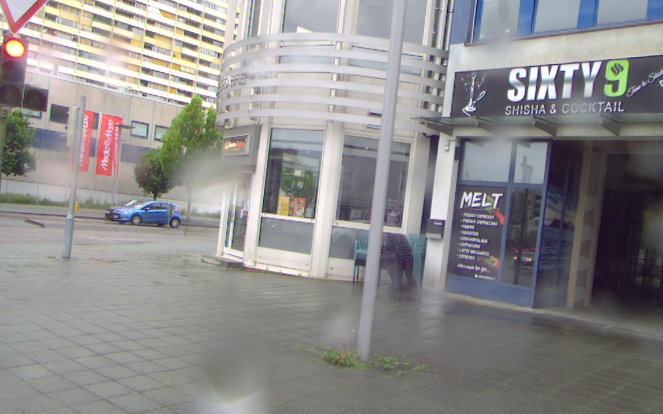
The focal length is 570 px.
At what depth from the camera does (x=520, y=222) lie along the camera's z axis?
10.8m

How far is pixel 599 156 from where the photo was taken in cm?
1185

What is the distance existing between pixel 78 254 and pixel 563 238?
35.4 ft

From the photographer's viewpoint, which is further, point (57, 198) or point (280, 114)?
point (57, 198)

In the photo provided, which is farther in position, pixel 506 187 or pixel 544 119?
pixel 506 187

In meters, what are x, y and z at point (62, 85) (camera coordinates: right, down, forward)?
(-24.39, -10.61, 53.71)

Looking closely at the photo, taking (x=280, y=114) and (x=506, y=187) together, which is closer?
(x=506, y=187)

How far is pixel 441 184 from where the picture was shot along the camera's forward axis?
1169 centimetres

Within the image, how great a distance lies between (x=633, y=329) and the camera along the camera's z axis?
29.7 feet

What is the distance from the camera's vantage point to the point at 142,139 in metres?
58.3

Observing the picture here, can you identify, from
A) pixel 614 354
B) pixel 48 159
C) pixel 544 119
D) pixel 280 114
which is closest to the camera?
pixel 614 354

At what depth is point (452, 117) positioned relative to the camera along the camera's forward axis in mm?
11398

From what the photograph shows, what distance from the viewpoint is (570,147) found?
11.0 metres

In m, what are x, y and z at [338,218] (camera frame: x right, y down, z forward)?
(0.16, 0.25, 12.48)

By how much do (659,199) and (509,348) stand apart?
12.2 metres

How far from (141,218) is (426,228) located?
78.4 feet

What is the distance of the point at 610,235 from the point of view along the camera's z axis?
79.3 feet

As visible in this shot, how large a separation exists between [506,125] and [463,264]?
109 inches

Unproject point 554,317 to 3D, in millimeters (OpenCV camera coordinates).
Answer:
(3837, 1826, 9570)

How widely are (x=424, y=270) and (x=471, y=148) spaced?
2.86m

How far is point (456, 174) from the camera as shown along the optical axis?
457 inches

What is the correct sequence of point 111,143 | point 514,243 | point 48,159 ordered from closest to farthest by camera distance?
point 514,243 → point 111,143 → point 48,159

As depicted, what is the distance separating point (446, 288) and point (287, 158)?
28.3ft
